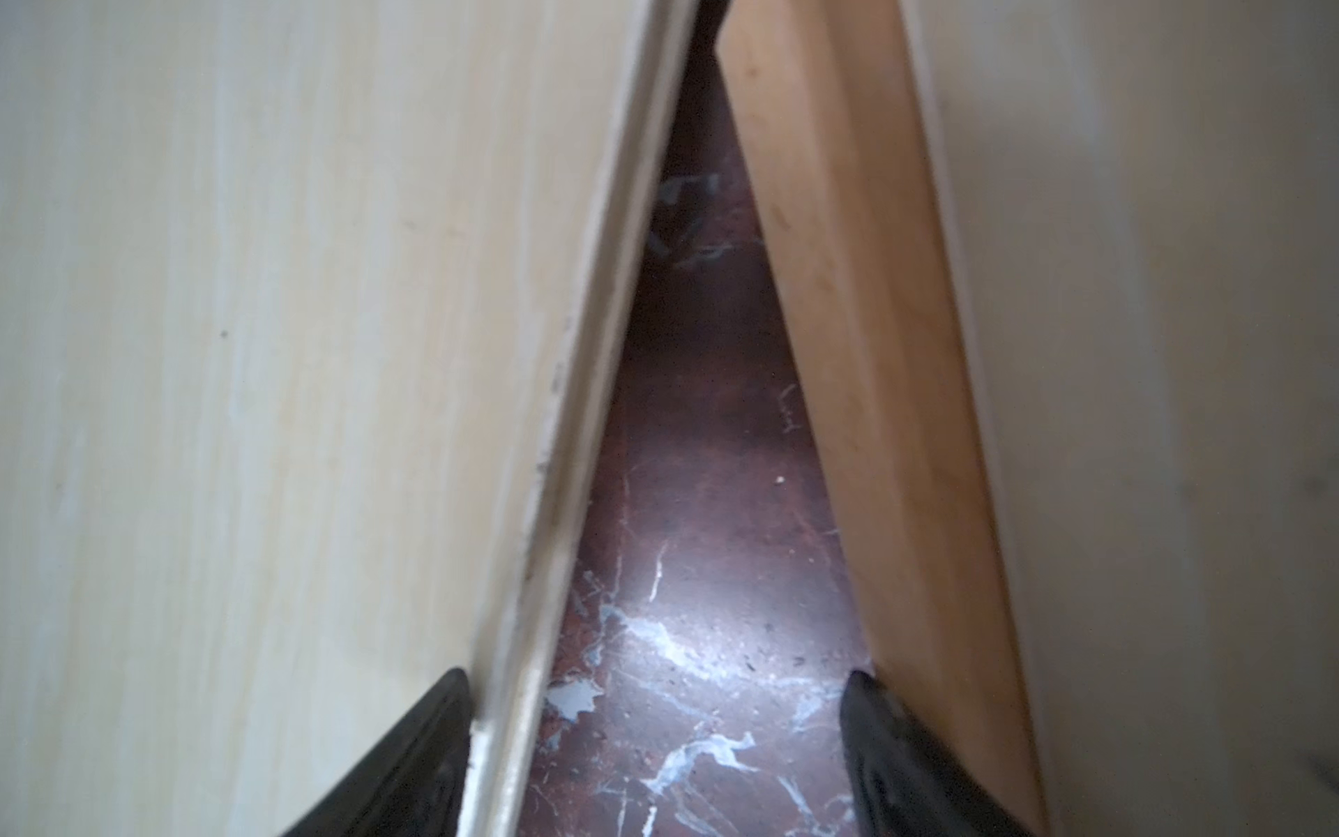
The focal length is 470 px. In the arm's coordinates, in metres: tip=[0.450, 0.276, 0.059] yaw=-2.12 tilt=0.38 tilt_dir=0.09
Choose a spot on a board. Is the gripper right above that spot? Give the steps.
Board: at (328, 204)
Where the gripper would land: (694, 577)
Error right in the image: about -0.074 m
Error up in the image: about 0.092 m
Image right, in the arm's axes = (cos(yaw), sin(yaw)) = (cos(-2.12), sin(-2.12)) = (-0.522, -0.853)
Image up, in the arm's axes = (-sin(yaw), cos(yaw)) = (0.853, -0.522)
Move = error right * image right + error up * image up = -0.074 * (-0.522, -0.853) + 0.092 * (0.853, -0.522) = (0.117, 0.015) m
Target = tip + move = (0.450, 0.276) + (0.117, 0.015) = (0.567, 0.291) m
Length of the move = sqrt(0.117^2 + 0.015^2) = 0.118 m
Lined up (within 0.02 m)? 0.118 >= 0.02, so no
